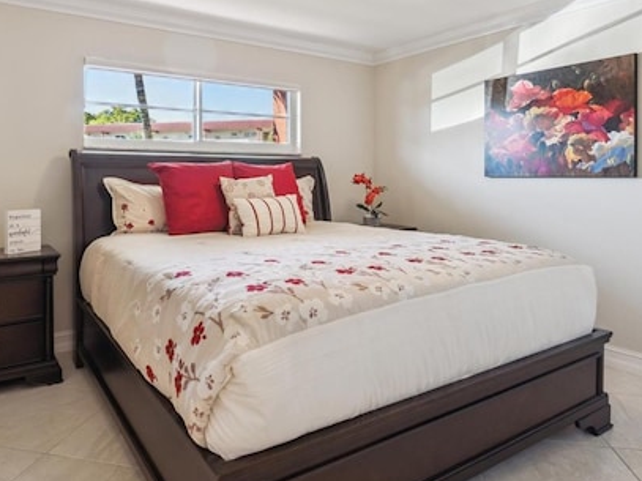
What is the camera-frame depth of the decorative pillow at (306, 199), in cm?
367.3
